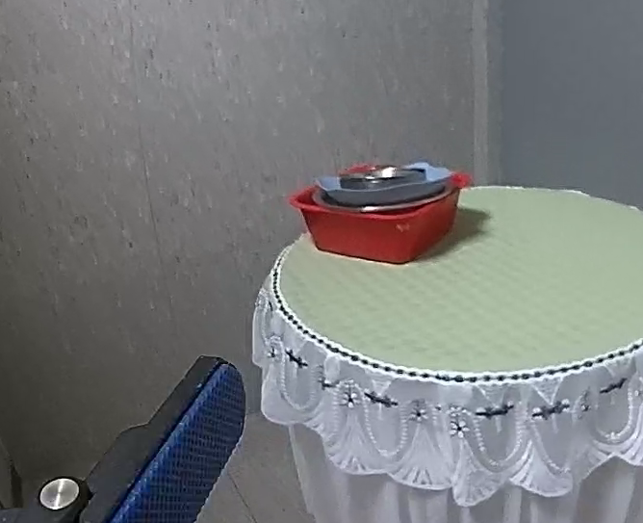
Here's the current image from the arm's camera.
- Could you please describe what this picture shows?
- A red plastic container holding a stack of dishes rests on a round table with a green top and a white lace cloth, while a blue-padded gripper finger is visible at the lower left.
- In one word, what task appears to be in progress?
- Stacking
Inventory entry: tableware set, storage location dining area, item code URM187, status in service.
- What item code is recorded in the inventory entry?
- The code is URM187.
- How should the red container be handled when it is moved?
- Keep it level and lift it gently so that the items stacked in it do not slide off.
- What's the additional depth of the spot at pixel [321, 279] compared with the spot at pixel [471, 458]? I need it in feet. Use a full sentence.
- From the camera, the spot at pixel [321, 279] is more distant than the spot at pixel [471, 458] by 0.9 ft.
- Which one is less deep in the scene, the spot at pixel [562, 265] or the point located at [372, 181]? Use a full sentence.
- The nearer to the camera, of the spot at pixel [562, 265] and the point located at [372, 181], is the spot at pixel [562, 265].
